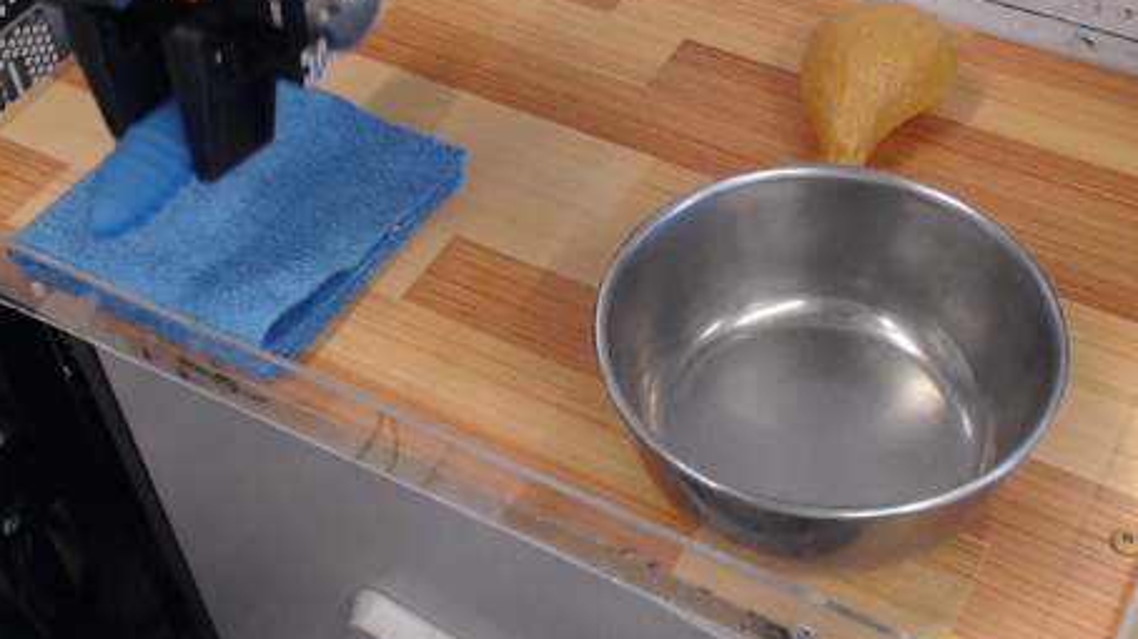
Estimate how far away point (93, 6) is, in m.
0.415
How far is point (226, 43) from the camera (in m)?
0.403
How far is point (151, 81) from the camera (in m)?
0.443
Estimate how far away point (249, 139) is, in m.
0.437
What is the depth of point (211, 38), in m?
0.397
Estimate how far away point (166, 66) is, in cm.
44.7
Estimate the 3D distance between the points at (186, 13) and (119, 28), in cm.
2.8
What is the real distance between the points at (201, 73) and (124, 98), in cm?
4.6
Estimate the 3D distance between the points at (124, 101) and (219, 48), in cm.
5.2
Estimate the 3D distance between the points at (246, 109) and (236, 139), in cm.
0.9
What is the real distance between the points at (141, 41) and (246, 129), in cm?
4.1
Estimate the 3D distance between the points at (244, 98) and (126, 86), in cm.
3.5
